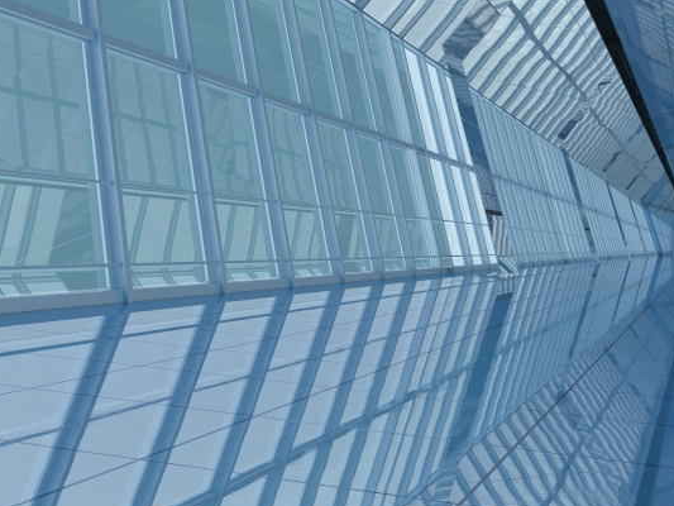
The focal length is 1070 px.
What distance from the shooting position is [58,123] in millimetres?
38122

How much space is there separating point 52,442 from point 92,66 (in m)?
6.48

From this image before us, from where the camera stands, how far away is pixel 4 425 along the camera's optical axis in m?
4.21

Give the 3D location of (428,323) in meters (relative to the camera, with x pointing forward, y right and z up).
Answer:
(9.77, 0.76, -0.54)

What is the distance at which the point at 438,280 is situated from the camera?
1827 centimetres

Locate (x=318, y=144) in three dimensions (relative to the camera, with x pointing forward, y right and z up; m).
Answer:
(15.63, -0.28, 1.44)

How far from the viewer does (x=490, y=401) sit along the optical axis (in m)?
5.54

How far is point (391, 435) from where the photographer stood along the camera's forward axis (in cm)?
451

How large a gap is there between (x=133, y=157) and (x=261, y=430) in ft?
105

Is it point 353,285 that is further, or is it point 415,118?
point 415,118

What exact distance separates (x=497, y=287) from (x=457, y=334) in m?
8.29

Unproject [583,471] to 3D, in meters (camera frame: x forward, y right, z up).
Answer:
(4.09, 0.83, -0.68)

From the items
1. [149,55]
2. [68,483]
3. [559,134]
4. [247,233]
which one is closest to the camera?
[68,483]

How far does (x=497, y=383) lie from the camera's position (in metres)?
6.18

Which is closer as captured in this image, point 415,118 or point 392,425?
point 392,425

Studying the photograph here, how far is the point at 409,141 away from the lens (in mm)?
21391

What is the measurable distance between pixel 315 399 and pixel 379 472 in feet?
4.67

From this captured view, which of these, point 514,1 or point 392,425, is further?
point 514,1

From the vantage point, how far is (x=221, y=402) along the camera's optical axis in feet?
16.4

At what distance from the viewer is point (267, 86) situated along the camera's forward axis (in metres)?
34.1

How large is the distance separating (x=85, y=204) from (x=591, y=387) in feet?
105

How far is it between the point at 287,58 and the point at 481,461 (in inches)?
1237

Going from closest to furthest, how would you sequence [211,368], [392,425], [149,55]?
[392,425], [211,368], [149,55]
